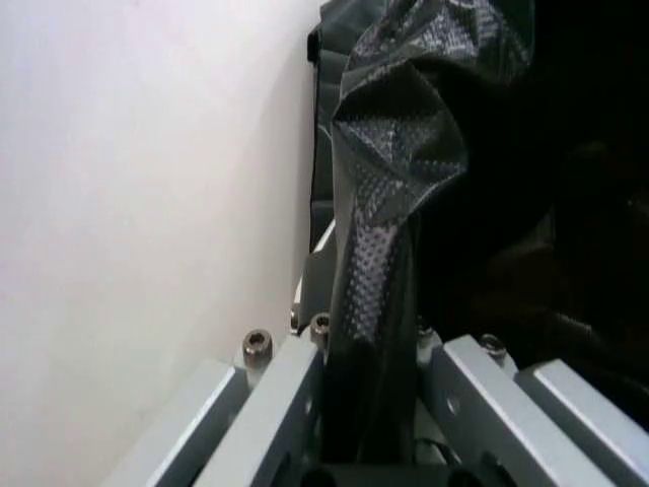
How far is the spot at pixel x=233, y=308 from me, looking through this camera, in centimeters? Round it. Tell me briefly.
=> About 41 cm.
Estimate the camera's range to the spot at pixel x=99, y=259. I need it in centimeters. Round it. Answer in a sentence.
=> The spot at pixel x=99, y=259 sits about 32 cm away.
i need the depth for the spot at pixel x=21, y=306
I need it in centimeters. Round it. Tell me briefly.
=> Approximately 30 cm.
